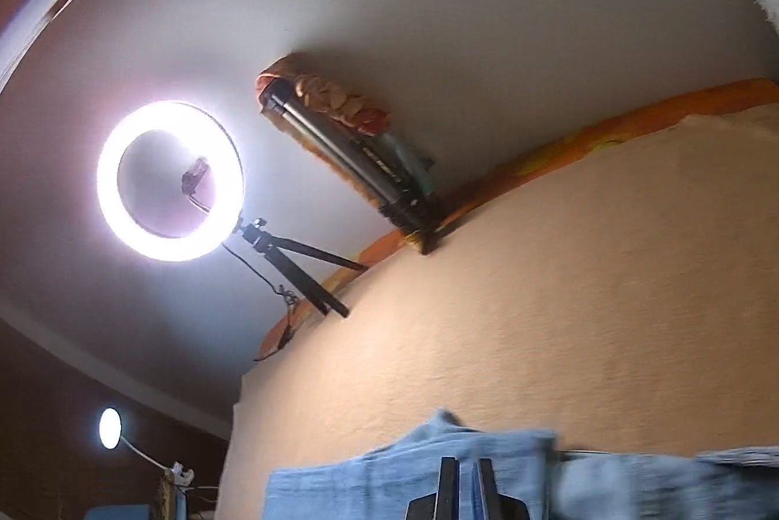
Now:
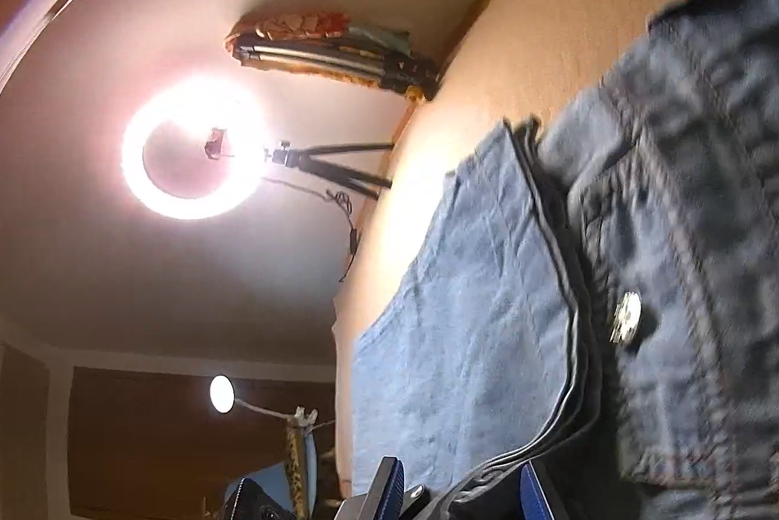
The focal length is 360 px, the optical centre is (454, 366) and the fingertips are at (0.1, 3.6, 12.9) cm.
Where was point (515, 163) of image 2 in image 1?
[538, 491]
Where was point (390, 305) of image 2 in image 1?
[328, 474]
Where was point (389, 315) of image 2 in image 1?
[323, 481]
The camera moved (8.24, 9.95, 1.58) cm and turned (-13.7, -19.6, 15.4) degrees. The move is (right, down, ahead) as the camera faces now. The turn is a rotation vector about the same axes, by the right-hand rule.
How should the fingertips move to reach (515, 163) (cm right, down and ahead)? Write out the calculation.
Same point in image 1: (538, 491)
Lens distortion: too large to triangulate
Depth ≈ 15.0 cm
Right of the camera ≈ 2.9 cm
Down from the camera ≈ -9.7 cm
From the fingertips = (right, down, depth) - fingertips = (2.9, -9.7, 15.0) - (0.1, 3.6, 12.9) = (2.8, -13.3, 2.1) cm
Between the fingers? no
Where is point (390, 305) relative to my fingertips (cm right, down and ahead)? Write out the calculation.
Same point in image 1: (328, 474)
Lens distortion: too large to triangulate
Depth ≈ 36.7 cm
Right of the camera = (x - centre x) * depth / focal length = (390 - 454) * 36.7 / 360 = -6.5 cm
Down from the camera = (y - centre y) * depth / focal length = (305 - 366) * 36.7 / 360 = -6.2 cm
From the fingertips = (right, down, depth) - fingertips = (-6.5, -6.2, 36.7) - (0.1, 3.6, 12.9) = (-6.6, -9.8, 23.8) cm
Between the fingers? no
